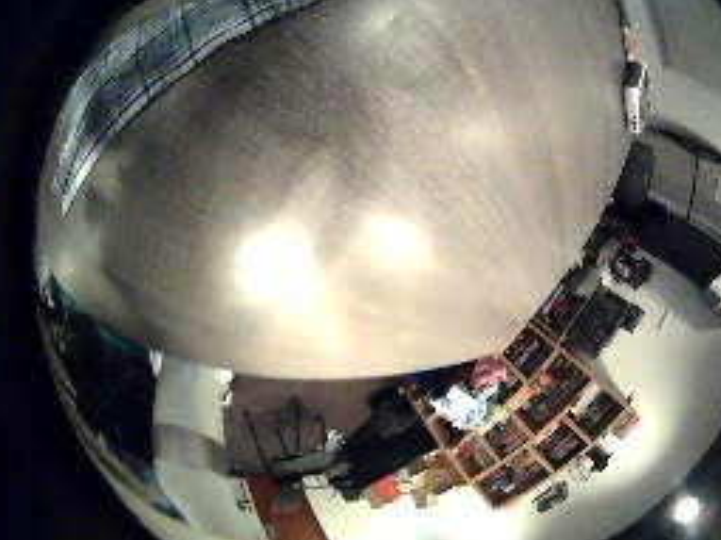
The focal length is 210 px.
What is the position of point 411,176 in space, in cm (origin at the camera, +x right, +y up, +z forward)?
(3.4, 6.6, 13.7)

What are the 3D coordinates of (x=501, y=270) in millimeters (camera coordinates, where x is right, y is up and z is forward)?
(183, -3, 237)

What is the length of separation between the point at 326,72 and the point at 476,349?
43.6 centimetres

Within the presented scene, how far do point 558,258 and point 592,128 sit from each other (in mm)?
259

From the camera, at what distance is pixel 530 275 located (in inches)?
11.13

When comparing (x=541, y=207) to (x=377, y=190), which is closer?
(x=377, y=190)

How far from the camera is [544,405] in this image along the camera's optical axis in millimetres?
1160

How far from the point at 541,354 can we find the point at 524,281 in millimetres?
1937

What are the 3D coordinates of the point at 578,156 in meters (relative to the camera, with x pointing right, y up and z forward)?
(0.307, 0.165, 0.173)

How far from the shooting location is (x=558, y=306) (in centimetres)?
127.3

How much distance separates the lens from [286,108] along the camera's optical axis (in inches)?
3.77

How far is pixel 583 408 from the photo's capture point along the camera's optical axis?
2.726ft

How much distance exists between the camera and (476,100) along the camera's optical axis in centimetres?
11.3

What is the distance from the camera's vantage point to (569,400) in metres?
1.002

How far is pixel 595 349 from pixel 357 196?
2008mm

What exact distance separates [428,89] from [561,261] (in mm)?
446

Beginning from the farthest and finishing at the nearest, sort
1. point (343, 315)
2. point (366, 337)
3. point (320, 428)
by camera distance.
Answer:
1. point (320, 428)
2. point (366, 337)
3. point (343, 315)

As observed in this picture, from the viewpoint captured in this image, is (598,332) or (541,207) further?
(598,332)

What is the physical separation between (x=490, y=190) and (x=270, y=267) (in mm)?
195

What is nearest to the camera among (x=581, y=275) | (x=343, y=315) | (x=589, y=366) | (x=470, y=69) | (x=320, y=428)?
(x=470, y=69)

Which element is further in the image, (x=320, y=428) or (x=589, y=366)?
(x=320, y=428)

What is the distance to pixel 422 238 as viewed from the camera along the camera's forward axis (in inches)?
6.66

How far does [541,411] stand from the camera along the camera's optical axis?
1.175 m
